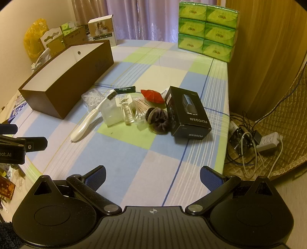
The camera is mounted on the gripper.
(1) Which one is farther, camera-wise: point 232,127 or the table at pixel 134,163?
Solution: point 232,127
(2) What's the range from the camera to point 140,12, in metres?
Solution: 1.167 metres
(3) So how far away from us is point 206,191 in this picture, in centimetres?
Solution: 25.1 centimetres
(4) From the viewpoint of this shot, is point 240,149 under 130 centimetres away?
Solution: yes
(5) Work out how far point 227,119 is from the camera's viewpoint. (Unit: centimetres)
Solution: 35.4 centimetres
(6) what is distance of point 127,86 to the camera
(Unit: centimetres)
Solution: 45.7 centimetres
